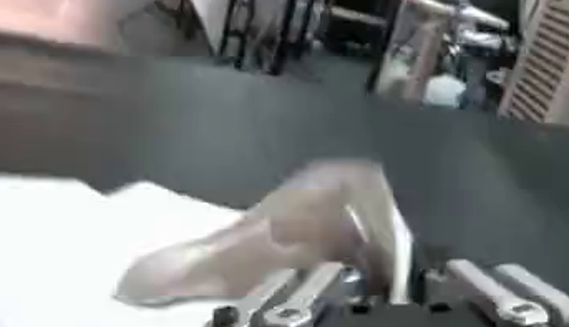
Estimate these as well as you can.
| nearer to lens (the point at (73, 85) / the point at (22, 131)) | the point at (22, 131) |
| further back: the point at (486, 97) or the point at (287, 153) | the point at (486, 97) |
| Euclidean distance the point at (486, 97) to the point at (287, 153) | 322.7 centimetres |
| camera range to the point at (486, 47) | 175.8 centimetres |
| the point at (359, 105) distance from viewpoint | 62.5 centimetres |
